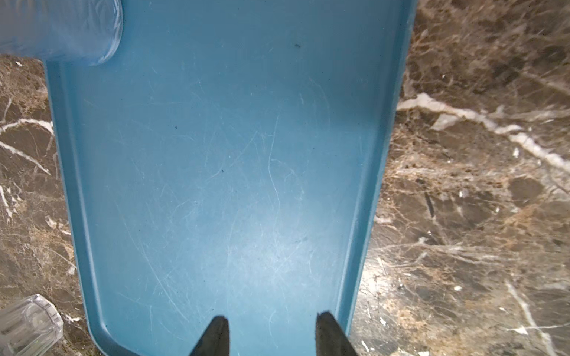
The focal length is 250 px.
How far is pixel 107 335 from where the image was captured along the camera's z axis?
27.4 centimetres

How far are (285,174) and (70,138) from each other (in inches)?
7.94

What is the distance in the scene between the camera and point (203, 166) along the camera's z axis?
192 mm

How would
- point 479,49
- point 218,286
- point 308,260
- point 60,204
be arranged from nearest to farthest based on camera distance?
point 479,49 < point 308,260 < point 218,286 < point 60,204

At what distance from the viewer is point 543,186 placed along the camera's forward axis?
0.490 ft

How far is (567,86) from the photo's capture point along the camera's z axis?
0.451 ft

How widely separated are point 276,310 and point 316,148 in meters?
0.132

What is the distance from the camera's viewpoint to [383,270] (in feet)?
0.601

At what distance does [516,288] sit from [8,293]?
1.828ft

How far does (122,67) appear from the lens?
0.625 feet

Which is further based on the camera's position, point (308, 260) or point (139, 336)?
point (139, 336)

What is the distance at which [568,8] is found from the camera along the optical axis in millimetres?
131

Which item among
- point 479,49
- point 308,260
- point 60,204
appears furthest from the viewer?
point 60,204

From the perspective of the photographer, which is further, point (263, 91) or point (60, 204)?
point (60, 204)

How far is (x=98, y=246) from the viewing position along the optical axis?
0.799 feet

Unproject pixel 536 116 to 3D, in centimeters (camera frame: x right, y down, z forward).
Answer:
(13.6, -3.1, 14.3)

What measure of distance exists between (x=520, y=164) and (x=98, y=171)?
31.4 centimetres

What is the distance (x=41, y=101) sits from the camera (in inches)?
8.89

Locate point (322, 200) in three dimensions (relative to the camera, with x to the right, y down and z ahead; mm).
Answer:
(26, 15, 176)

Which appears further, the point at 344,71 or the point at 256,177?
the point at 256,177

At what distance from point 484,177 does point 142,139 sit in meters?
0.243

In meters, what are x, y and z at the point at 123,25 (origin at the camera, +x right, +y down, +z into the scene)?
(-0.121, -0.107, 0.183)

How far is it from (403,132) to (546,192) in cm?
8.4
